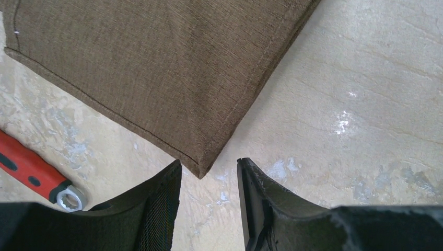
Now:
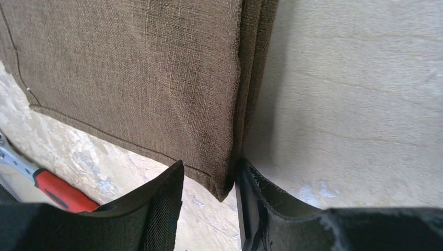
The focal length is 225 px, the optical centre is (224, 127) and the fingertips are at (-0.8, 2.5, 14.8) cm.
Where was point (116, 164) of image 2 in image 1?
[105, 127]
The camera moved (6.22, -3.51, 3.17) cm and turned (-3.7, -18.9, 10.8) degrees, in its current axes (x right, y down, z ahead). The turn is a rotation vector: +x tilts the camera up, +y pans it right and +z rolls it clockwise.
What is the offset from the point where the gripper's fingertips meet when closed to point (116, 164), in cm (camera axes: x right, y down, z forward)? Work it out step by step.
Same point in image 1: (105, 127)
Lens distortion: small
Without the rotation = (105, 127) rotated by (3.7, 18.9, -10.8) degrees = (189, 127)
Parallax in x = 189 - 116 = 73 px
Pixels from centre = 189 - 224 = -35 px
Depth = (focal length · move right - pixels from centre · move ahead) / parallax = (225 · 6.22 - (-35) · 3.17) / 73 = (1399.5 - (-110.95)) / 73 = 1510.45 / 73 = 20.7 cm
Right of the camera = (x - centre x) · depth / focal length = (116 - 224) · 20.7 / 225 = -9.9 cm
Down from the camera = (y - centre y) · depth / focal length = (164 - 127) · 20.7 / 225 = 3.4 cm
Offset = (right, down, depth) - fingertips = (-9.9, 3.4, 20.7) - (-0.8, 2.5, 14.8) = (-9.1, 0.9, 5.9) cm
Between the fingers? no
